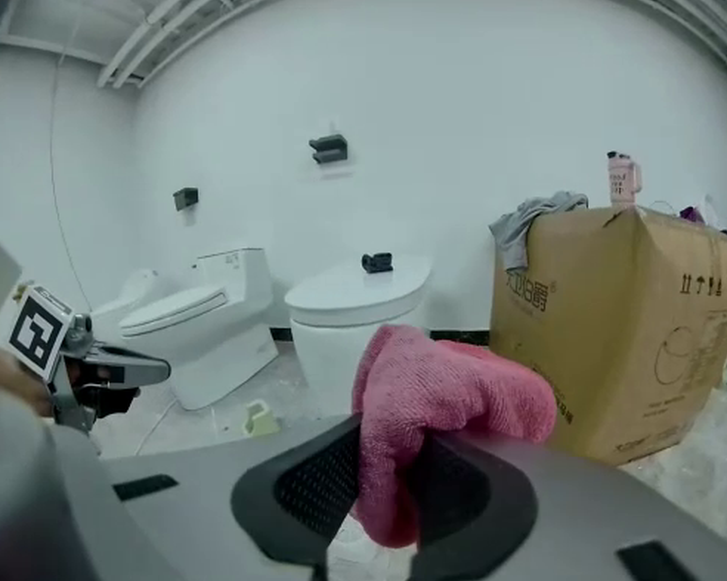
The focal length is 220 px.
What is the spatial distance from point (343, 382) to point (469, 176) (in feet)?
3.422

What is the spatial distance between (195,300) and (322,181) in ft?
2.720

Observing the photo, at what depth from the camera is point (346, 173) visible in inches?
43.31

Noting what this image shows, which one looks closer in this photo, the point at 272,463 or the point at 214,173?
the point at 272,463

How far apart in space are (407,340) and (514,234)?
0.726 m

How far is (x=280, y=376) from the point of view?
103.6cm

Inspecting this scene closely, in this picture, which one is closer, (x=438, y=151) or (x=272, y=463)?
(x=272, y=463)

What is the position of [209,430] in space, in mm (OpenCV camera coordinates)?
(-605, 515, 680)

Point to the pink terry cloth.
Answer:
(441,389)

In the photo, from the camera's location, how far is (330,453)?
0.242 ft

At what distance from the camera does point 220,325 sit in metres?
0.887

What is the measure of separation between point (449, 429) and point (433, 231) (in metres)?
1.089

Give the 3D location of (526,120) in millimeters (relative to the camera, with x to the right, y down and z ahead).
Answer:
(763, -860, 793)

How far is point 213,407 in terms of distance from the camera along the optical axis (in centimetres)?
81.5

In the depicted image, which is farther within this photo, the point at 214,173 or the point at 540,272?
the point at 214,173

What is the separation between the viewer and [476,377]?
0.074 meters

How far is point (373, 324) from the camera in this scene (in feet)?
1.418

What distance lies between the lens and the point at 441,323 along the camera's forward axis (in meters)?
1.155
